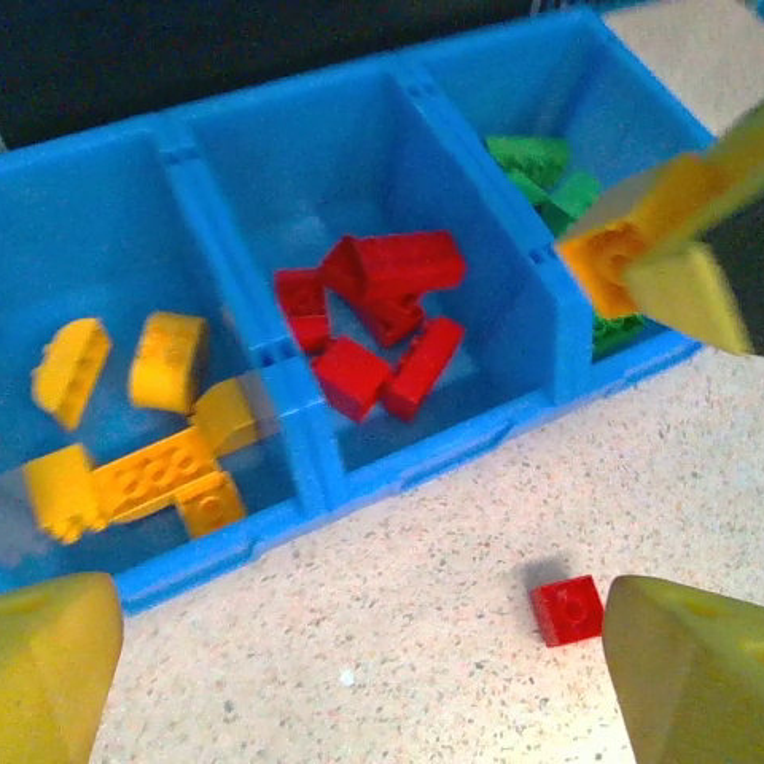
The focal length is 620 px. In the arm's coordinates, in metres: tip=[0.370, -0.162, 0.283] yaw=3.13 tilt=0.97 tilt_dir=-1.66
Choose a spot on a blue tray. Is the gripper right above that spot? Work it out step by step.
Blue tray: at (541, 327)
Where the gripper would land: (307, 683)
Gap right in the picture: about 0.116 m
Gap up in the picture: about 0.170 m
Picture right, in the arm's axes = (cos(yaw), sin(yaw)) = (cos(3.13), sin(3.13)) = (-1.000, 0.012)
Picture up, in the arm's axes = (-sin(yaw), cos(yaw)) = (-0.012, -1.000)
Move = gap right * picture right + gap up * picture up = 0.116 * (-1.000, 0.012) + 0.170 * (-0.012, -1.000) = (-0.118, -0.169) m
Target = tip + move = (0.370, -0.162) + (-0.118, -0.169) = (0.252, -0.331) m
Distance to move = sqrt((-0.118)^2 + (-0.169)^2) = 0.206 m
Lined up (within 0.02 m)? 0.206 >= 0.02, so no
